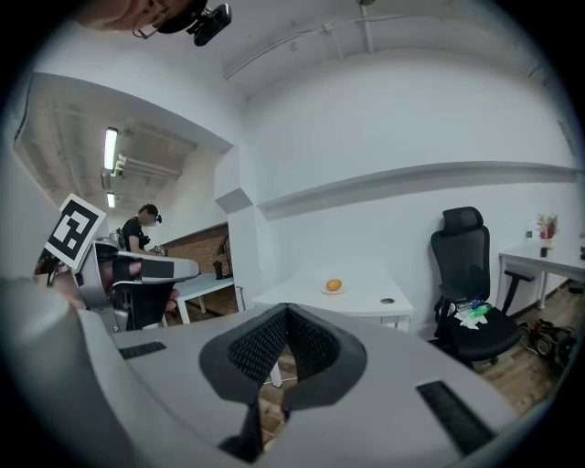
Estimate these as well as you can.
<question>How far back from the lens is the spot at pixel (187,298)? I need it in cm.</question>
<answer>94 cm.</answer>
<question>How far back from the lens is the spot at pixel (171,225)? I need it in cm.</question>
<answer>239 cm.</answer>
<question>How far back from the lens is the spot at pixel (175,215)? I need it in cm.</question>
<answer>230 cm.</answer>
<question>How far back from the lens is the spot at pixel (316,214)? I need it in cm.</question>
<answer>118 cm.</answer>
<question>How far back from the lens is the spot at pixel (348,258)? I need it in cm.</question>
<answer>106 cm.</answer>
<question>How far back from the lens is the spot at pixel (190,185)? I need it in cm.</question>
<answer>202 cm.</answer>
